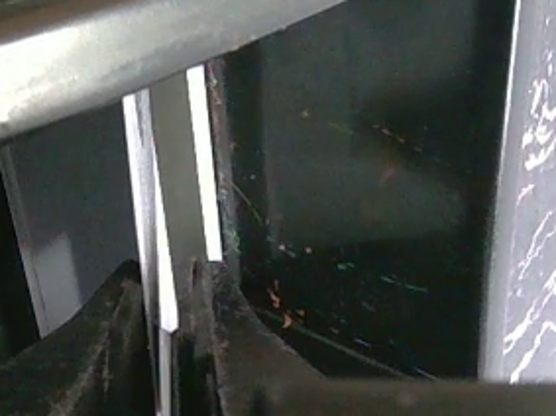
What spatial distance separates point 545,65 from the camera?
1.187 feet

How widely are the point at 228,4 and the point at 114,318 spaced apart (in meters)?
0.053

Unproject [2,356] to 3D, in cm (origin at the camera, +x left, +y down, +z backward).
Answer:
(5.7, 3.1, -15.7)

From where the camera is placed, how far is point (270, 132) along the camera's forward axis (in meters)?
0.174

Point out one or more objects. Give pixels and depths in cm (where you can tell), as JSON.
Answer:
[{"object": "thin pale card", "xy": [162, 275]}, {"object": "tray wall", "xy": [167, 22], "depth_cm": 7.0}]

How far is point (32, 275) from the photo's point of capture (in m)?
0.155

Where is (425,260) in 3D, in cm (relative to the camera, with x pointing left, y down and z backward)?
(-3.0, 1.0, -16.1)

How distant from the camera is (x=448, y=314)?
0.163 meters

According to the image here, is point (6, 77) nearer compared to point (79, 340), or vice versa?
point (6, 77)

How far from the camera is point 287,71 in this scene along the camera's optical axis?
162mm

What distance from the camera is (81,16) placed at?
0.063m

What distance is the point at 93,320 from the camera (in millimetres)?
104

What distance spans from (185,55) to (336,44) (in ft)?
0.270

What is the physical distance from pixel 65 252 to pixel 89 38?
0.094m

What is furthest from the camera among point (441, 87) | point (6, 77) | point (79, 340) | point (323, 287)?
point (323, 287)

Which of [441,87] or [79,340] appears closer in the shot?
[79,340]

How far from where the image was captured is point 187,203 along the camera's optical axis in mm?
175
